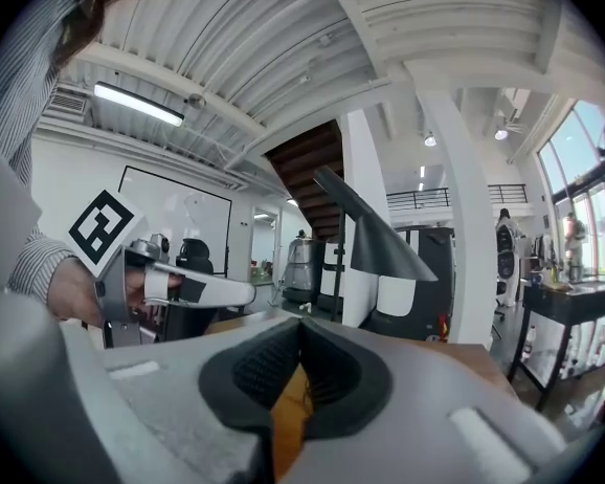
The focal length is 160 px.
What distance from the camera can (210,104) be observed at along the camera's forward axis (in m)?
1.293

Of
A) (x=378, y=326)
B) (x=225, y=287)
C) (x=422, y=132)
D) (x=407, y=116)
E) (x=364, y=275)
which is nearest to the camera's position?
(x=225, y=287)

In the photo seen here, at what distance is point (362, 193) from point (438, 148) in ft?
20.404

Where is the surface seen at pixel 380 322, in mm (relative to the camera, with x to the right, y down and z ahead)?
(713, 735, 1276)

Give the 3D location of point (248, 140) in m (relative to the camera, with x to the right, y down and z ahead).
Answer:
(-0.863, -1.617, 2.200)

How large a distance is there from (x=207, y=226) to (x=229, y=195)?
6.479 feet

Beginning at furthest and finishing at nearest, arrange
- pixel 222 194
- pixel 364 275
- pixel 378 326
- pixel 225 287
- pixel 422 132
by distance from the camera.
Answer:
1. pixel 422 132
2. pixel 222 194
3. pixel 364 275
4. pixel 378 326
5. pixel 225 287

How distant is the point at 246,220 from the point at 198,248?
2636 mm

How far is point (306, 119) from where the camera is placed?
1561 millimetres

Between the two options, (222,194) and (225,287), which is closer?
(225,287)

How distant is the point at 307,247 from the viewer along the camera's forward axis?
98.58 inches

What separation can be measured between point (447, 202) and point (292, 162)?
593.8 centimetres

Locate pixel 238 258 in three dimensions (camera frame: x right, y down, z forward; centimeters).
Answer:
(-144.4, 36.7, 339.0)

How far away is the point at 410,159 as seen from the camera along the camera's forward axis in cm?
513.5

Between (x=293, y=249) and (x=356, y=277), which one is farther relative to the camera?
(x=293, y=249)

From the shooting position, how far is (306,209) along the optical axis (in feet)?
10.259

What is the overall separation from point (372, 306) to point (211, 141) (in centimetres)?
335.5

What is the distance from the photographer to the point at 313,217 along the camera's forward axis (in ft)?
10.491

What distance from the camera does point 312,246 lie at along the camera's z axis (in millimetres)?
2551

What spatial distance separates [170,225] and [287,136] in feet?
5.714

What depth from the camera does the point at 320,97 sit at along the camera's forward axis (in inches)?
53.78

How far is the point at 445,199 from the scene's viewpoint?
470.5cm

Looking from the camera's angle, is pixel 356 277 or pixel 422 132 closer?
pixel 356 277
